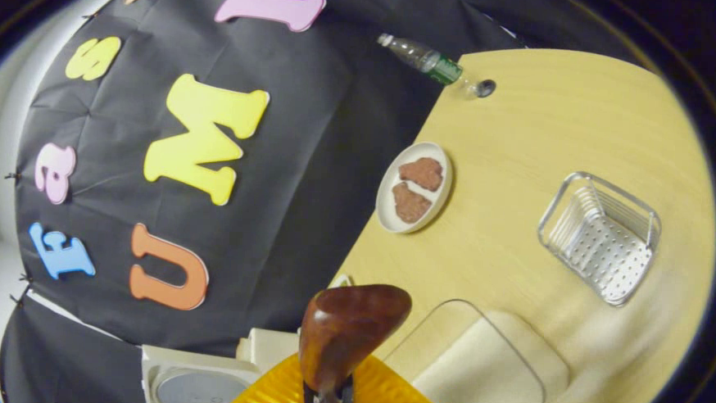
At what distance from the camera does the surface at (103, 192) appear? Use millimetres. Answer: 566 millimetres
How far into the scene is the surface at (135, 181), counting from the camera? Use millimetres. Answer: 598 millimetres
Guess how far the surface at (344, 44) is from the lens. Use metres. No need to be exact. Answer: 0.60 metres
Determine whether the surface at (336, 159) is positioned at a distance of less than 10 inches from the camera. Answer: Nope
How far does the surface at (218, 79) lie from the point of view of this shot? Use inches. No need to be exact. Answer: 23 inches
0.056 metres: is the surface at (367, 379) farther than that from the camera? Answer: Yep
